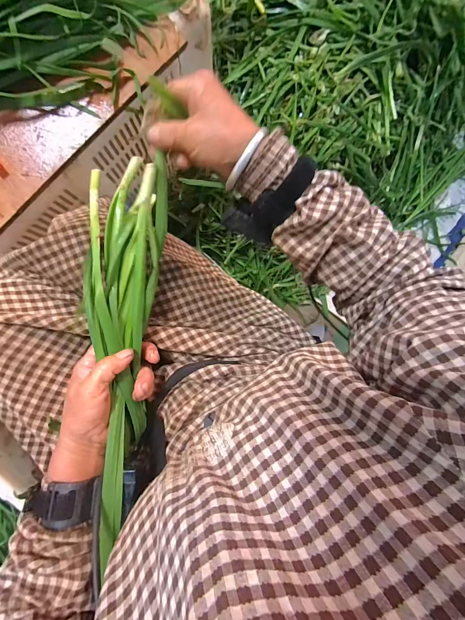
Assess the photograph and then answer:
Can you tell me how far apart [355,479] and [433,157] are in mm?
943

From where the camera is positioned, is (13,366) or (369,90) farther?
(369,90)

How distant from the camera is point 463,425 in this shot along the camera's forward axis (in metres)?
0.13

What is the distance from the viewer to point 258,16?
1.596 feet

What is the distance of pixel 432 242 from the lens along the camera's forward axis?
84.3 centimetres

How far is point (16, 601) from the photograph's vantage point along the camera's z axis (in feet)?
0.75

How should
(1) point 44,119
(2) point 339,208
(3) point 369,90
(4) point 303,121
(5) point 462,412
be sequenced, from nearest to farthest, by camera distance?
(5) point 462,412, (2) point 339,208, (1) point 44,119, (4) point 303,121, (3) point 369,90

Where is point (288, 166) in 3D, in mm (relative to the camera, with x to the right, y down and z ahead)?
(50, -127, 245)

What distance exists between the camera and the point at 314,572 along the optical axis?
136mm

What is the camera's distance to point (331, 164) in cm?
54.9

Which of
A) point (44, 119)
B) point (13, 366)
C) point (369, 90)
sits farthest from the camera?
point (369, 90)

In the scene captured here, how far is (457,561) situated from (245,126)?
0.30 metres

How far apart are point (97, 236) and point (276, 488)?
0.28 meters

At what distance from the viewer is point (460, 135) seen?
2.512 feet

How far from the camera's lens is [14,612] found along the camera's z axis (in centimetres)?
22.7

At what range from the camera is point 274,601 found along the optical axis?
0.393 feet

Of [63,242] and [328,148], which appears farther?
[328,148]

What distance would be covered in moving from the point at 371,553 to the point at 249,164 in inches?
10.88

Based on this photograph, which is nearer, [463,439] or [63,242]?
[463,439]

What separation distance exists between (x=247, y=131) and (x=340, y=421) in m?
0.25

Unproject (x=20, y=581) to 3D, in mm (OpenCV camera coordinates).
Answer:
(-187, 239, 244)

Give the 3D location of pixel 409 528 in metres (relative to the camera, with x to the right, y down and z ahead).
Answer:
(0.081, 0.100, 0.126)

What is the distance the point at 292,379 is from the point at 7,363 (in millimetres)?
303
